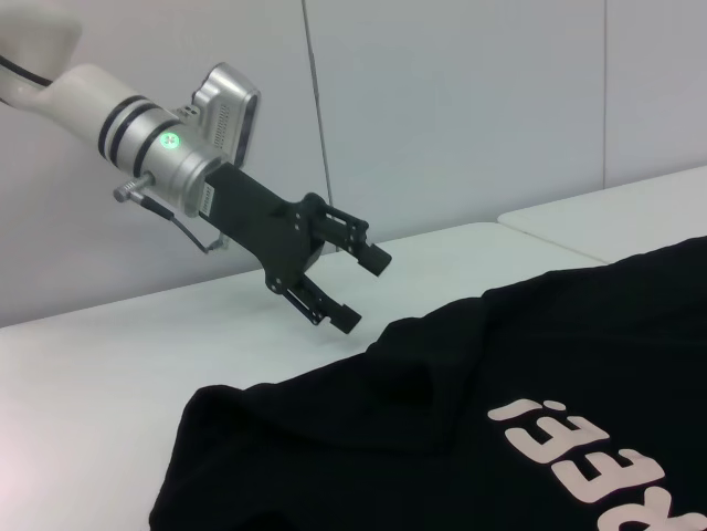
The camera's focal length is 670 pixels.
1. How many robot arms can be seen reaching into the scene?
Just one
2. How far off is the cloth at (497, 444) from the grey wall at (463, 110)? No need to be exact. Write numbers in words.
Fifty-two centimetres.
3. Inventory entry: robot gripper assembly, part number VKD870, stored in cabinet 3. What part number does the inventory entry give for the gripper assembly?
VKD870
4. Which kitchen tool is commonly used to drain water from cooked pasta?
A colander
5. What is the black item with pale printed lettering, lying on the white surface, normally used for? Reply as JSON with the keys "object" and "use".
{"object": "black printed garment", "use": "wearing as clothing"}
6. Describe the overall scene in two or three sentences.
A white and silver robot arm with a black two-fingered gripper reaches in from the upper left. Below it, a black garment with pale lettering lies spread on a white surface. Pale grey panels form the background.
